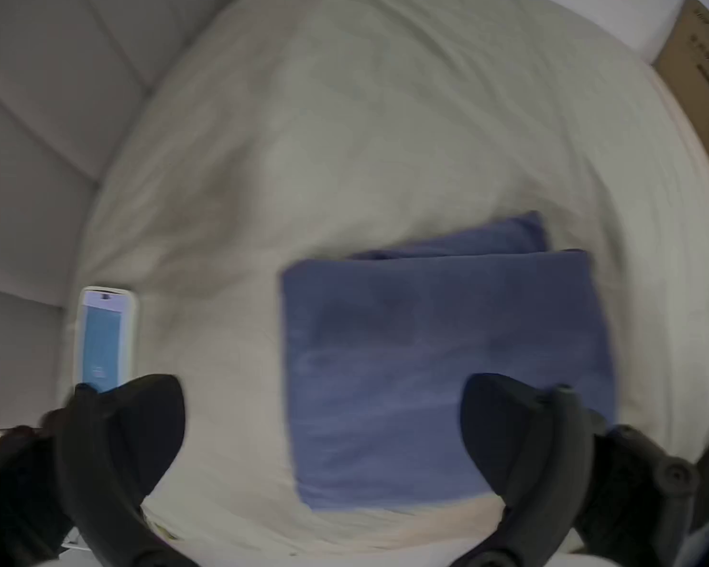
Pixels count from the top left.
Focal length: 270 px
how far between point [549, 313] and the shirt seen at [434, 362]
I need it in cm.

around 10.2 cm

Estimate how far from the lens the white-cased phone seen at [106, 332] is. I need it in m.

around 0.179 m

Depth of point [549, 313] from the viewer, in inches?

around 7.1 in

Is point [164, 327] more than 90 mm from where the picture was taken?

yep

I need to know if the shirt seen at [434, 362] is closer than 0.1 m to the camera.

nope

